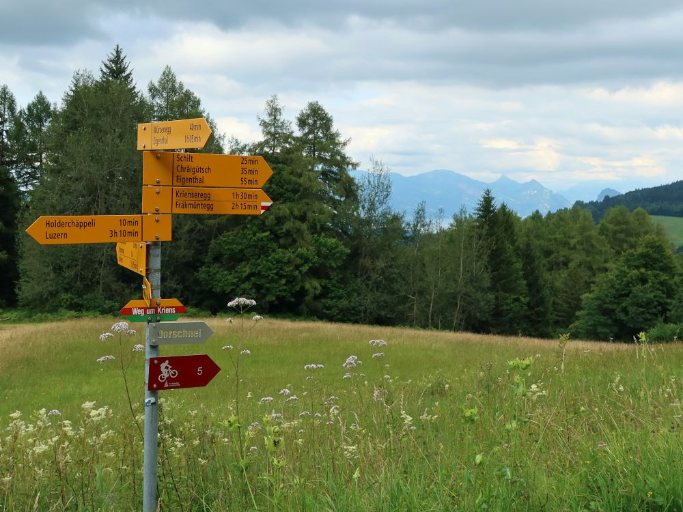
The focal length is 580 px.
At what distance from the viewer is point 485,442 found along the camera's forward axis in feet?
13.6

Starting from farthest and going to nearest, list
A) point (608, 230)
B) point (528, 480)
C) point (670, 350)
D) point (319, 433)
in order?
1. point (608, 230)
2. point (670, 350)
3. point (319, 433)
4. point (528, 480)

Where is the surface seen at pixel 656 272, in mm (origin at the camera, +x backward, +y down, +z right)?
(-48562, 1411, 26576)

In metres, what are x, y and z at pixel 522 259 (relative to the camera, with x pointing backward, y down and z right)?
(-56.44, 0.30, 17.70)

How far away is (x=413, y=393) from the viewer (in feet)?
27.5

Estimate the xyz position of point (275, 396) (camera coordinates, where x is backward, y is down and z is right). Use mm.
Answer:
(-10203, 2498, -1168)

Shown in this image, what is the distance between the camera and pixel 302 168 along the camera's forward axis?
139 ft

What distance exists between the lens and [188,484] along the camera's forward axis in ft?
13.0

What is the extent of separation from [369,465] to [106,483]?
1.97 metres

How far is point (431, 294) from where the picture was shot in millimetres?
44594

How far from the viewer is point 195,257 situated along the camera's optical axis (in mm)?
42594

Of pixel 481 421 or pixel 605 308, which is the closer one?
pixel 481 421

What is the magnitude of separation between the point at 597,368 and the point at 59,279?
33053 millimetres

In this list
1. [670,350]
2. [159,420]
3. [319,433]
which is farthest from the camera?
[670,350]

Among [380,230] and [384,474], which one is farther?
[380,230]

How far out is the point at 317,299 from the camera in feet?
142

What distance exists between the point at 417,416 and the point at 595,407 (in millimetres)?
1944

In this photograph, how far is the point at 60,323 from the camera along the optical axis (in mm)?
21703

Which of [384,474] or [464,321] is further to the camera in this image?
[464,321]

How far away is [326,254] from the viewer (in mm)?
42281

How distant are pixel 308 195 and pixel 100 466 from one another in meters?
39.7

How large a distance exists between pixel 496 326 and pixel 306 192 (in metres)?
19.7

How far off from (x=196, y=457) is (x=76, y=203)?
32925 mm
